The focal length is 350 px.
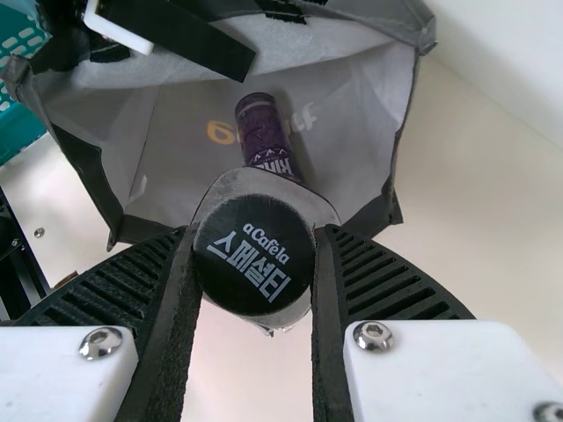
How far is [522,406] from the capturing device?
0.167 ft

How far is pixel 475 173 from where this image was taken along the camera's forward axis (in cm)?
41.4

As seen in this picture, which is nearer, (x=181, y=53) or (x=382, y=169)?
(x=181, y=53)

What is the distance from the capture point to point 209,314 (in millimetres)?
406

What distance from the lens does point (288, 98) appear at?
1.444ft

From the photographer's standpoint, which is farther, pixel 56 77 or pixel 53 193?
pixel 53 193

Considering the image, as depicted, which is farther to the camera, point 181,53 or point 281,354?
point 281,354

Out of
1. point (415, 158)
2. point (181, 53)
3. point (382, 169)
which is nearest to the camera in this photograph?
point (181, 53)

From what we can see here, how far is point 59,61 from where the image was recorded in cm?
21.6

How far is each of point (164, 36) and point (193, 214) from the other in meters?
0.16

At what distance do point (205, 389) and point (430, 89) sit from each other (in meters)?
0.47

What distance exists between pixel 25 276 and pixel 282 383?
37.0cm

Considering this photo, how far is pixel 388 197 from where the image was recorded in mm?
262

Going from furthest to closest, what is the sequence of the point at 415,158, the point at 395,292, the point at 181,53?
the point at 415,158, the point at 181,53, the point at 395,292

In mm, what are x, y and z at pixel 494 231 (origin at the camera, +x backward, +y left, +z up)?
(-389, -241, -24)

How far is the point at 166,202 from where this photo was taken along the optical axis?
30.4cm

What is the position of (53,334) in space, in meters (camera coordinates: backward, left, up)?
(-0.063, 0.042, -0.023)

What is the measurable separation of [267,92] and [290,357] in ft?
1.06

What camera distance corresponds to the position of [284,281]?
10.6cm

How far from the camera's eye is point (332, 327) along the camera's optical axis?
7.4 cm

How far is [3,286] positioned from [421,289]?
0.56 metres

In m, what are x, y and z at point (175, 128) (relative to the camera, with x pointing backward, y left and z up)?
(-0.392, 0.121, 0.093)

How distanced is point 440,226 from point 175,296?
379 millimetres
